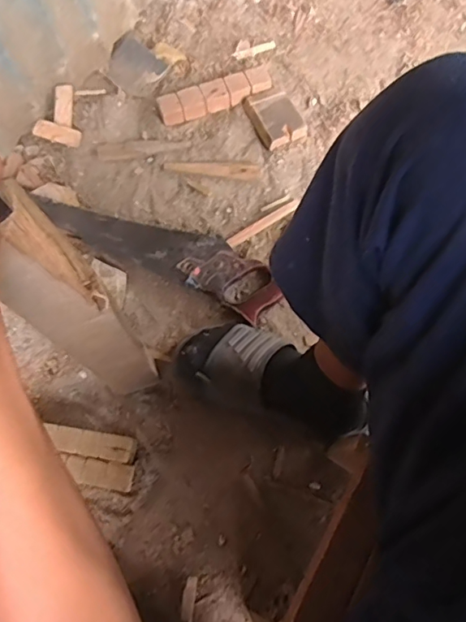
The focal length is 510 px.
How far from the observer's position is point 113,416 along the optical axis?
0.675 meters

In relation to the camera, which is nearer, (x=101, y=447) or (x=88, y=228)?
(x=101, y=447)

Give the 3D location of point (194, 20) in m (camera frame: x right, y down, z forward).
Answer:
(-0.068, -0.514, 0.897)

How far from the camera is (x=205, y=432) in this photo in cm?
65.9

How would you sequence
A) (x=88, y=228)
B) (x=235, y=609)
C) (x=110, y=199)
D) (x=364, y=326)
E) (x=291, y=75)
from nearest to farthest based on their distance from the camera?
1. (x=364, y=326)
2. (x=235, y=609)
3. (x=88, y=228)
4. (x=110, y=199)
5. (x=291, y=75)

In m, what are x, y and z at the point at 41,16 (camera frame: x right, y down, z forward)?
(-0.266, -0.410, 0.710)

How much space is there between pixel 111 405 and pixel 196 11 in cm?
69.7

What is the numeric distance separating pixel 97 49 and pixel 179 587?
795mm

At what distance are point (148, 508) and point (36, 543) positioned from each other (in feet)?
1.379

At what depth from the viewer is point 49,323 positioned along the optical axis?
0.379 meters

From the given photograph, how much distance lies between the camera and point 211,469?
642 millimetres

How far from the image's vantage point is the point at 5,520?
222mm

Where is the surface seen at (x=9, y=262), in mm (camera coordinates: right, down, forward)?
(-121, -26, 276)

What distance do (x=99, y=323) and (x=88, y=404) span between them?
0.307 metres

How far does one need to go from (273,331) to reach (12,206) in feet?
1.607

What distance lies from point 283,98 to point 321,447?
0.541 metres

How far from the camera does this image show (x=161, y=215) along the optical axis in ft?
2.564

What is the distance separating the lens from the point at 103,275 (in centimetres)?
72.9

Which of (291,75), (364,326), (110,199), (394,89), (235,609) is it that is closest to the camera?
(394,89)

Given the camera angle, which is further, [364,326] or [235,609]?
[235,609]

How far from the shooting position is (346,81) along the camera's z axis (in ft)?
2.881

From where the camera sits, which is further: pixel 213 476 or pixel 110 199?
pixel 110 199

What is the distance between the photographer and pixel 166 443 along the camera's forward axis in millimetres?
655
